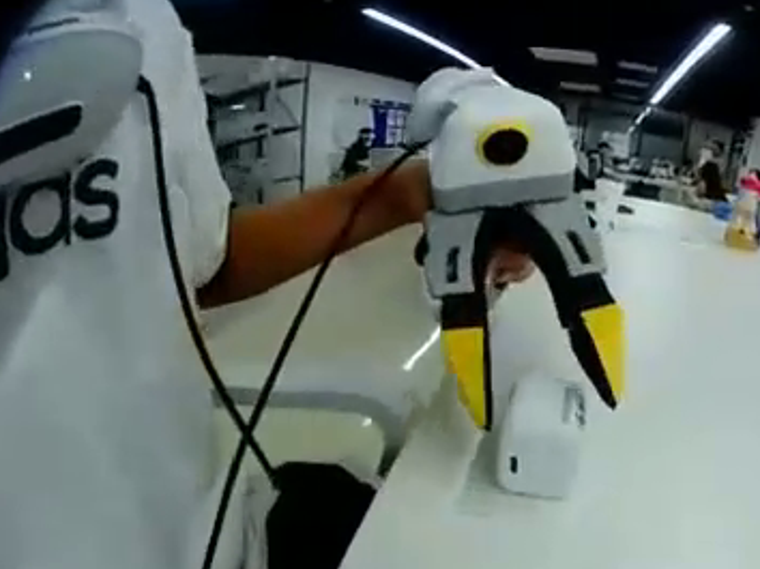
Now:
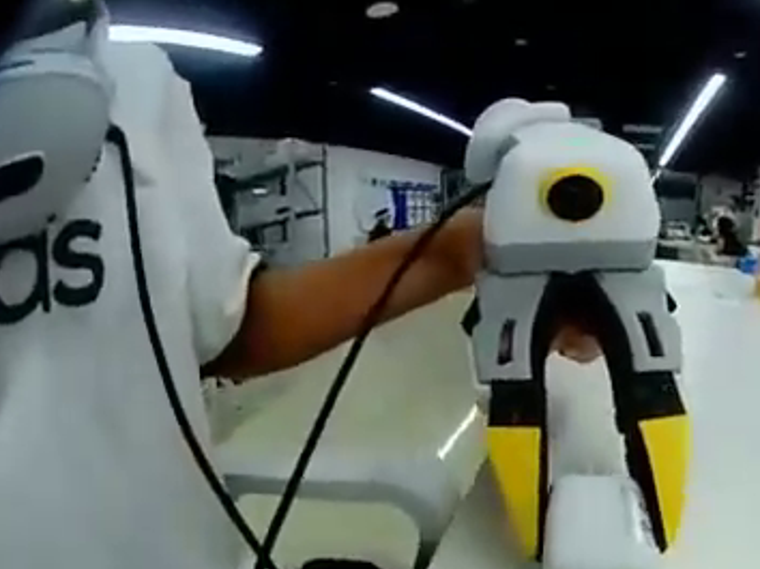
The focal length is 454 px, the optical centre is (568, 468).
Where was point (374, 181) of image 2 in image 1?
[357, 99]
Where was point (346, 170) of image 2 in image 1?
[328, 89]
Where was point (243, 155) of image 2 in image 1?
[226, 72]
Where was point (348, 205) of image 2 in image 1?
[328, 123]
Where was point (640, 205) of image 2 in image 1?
moved
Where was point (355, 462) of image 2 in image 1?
[325, 375]
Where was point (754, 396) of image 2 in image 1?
[696, 335]
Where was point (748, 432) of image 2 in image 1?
[682, 366]
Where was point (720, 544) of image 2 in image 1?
[637, 453]
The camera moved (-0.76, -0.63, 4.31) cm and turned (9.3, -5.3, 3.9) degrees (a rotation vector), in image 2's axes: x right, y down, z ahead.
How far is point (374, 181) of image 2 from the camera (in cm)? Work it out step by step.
In image 1: (357, 99)
Lens distortion: too large to triangulate
Depth ≈ 483.0 cm
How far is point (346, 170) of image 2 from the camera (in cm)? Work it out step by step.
In image 1: (328, 89)
Lens distortion: too large to triangulate
Depth ≈ 432.5 cm
